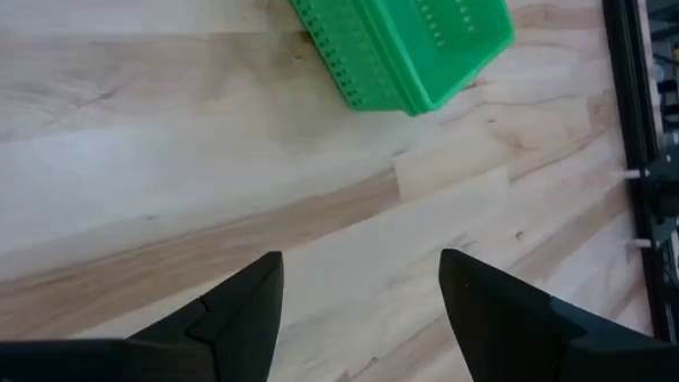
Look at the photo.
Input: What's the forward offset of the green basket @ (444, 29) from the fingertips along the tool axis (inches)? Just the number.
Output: 7.9
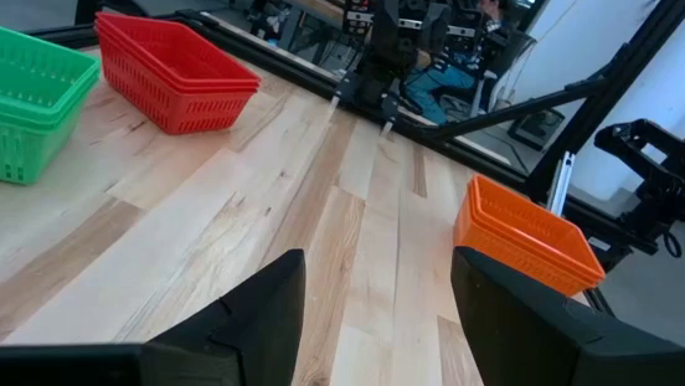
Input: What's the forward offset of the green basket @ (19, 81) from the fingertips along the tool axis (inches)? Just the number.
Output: 9.8
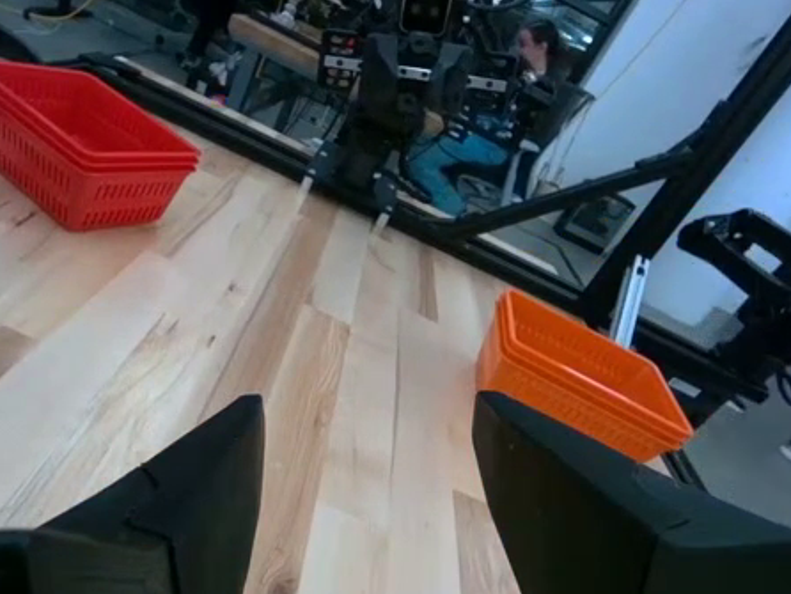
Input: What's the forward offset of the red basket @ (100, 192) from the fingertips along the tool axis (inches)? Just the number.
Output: 12.6
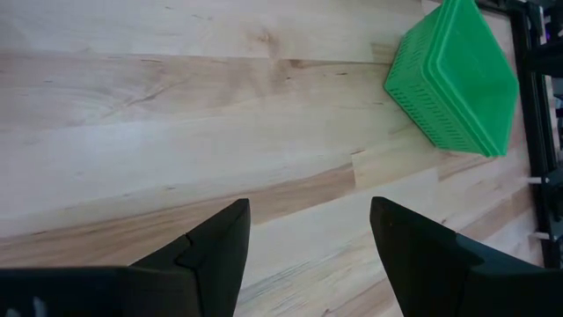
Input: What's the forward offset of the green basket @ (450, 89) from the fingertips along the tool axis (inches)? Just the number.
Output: 7.0
